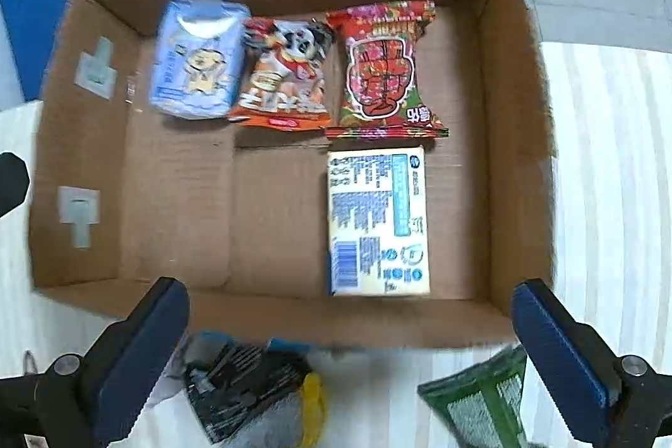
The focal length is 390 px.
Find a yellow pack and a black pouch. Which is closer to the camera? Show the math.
Yellow pack: at (378, 221), depth ≈ 23.4 cm
Black pouch: at (251, 398), depth ≈ 25.9 cm
Compare the depths: 23.4 < 25.9
Closer: yellow pack
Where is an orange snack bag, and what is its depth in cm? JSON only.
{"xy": [286, 82], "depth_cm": 26.7}
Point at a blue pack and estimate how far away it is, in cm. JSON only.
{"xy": [198, 66], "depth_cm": 28.5}
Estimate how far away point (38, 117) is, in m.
0.221
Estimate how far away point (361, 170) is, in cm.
24.1
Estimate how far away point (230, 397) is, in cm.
26.2
